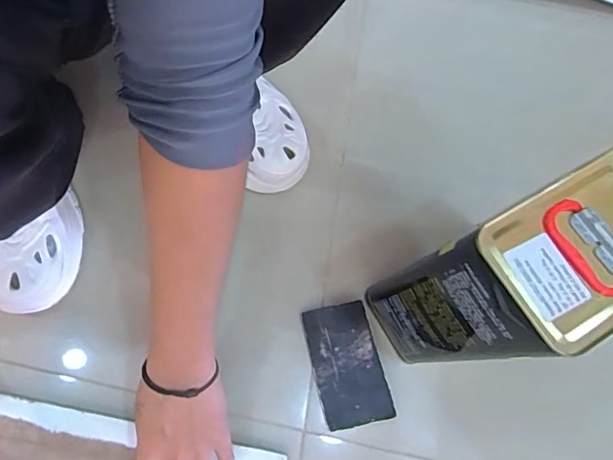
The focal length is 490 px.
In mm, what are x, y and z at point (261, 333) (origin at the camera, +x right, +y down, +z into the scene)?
(-52, 107, 525)

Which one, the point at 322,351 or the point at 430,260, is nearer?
the point at 430,260

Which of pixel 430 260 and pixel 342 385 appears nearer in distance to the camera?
pixel 430 260

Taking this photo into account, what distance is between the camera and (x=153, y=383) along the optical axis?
371 millimetres

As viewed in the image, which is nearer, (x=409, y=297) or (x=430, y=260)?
(x=430, y=260)

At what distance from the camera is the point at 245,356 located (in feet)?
1.693

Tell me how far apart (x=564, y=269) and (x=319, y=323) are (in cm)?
25.4

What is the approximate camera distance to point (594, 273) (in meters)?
0.327

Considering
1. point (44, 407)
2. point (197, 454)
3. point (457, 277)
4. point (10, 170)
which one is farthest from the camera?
point (44, 407)

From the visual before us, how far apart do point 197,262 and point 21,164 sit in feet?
0.461

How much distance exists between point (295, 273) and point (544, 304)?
10.62 inches

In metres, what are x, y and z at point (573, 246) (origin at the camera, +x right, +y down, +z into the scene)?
(0.160, 0.008, 0.331)

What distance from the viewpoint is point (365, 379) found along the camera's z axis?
511 mm

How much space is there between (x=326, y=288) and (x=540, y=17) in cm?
52.6

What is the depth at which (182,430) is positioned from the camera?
1.281 ft

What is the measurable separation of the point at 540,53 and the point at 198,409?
69.1 cm

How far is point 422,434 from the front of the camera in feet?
1.700

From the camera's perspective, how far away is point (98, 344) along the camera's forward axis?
48.6 centimetres

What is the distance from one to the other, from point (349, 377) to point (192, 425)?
6.95 inches

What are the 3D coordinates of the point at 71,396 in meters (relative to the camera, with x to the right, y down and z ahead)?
(-0.230, 0.161, 0.464)

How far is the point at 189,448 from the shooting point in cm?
39.9

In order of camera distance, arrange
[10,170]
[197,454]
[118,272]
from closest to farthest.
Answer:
[10,170]
[197,454]
[118,272]

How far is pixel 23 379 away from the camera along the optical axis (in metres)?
0.462
